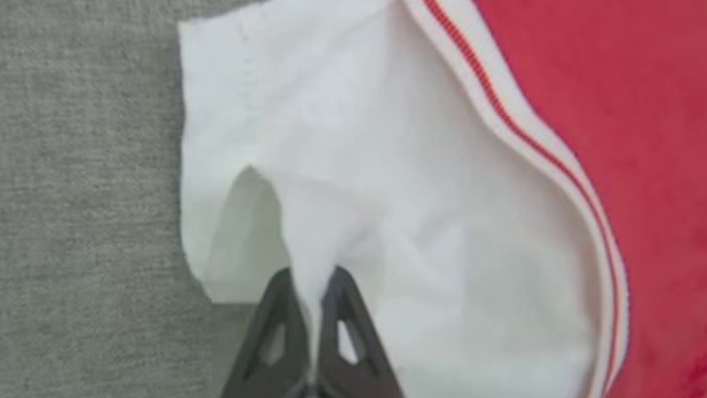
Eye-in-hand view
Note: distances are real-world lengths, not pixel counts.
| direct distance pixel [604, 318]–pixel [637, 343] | 32 millimeters |
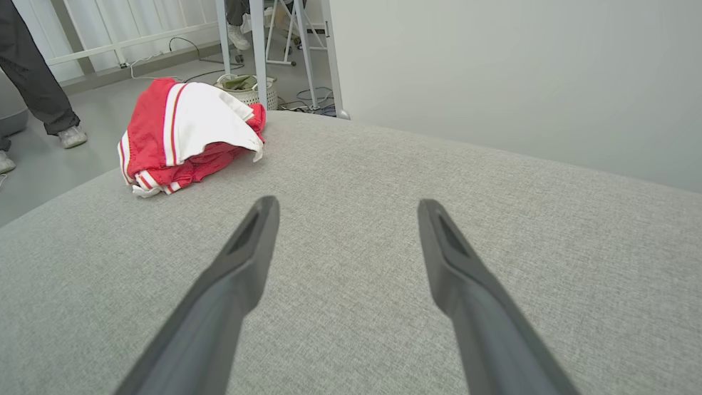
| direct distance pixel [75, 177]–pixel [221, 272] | 1609 millimeters |
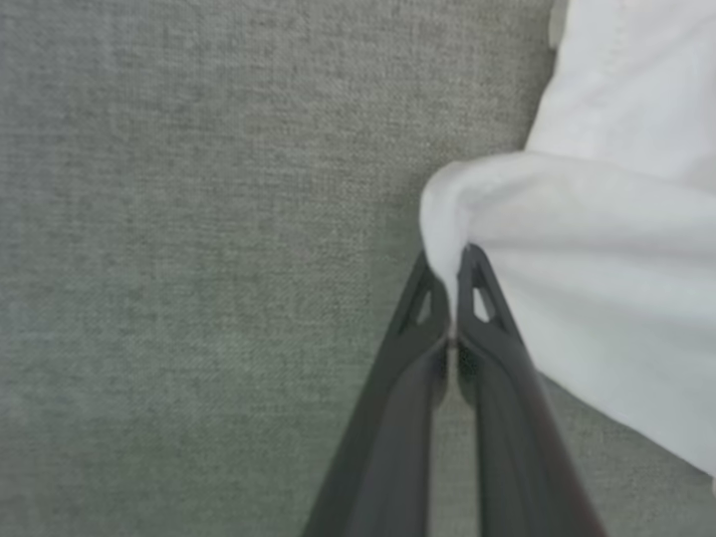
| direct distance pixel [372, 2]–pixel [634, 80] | 60 millimeters |
